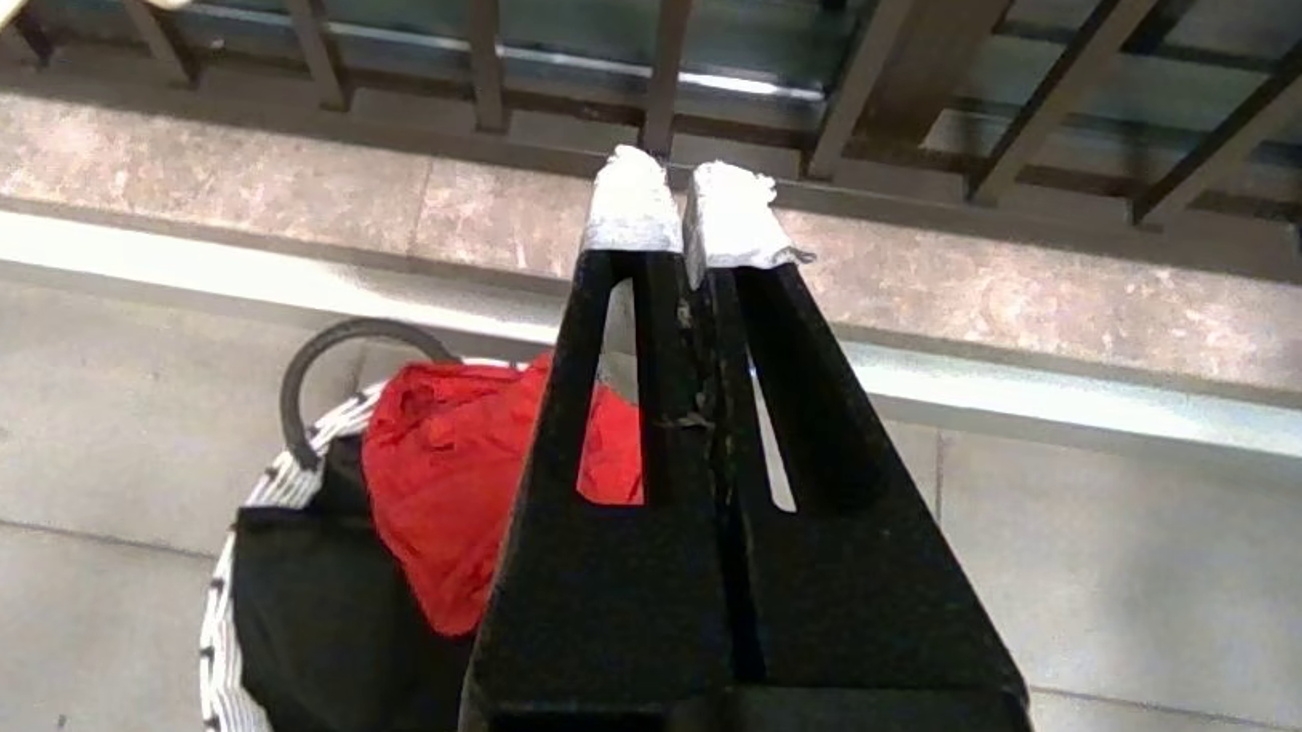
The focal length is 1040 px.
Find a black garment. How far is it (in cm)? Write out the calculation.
Position in the image: (353, 671)
Edges: (243, 671), (404, 580)
Span in the image = √((404 − 243)² + (671 − 580)²) = 185 px
True span ≈ 12.2 cm
Depth = focal length × true span ÷ span in the image = 1040 × 12.2 ÷ 185 = 68.6 cm
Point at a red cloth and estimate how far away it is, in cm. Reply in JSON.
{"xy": [452, 420], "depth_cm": 69.5}
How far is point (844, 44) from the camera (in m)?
0.739
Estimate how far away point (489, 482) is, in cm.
66.5
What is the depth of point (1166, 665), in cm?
96.6
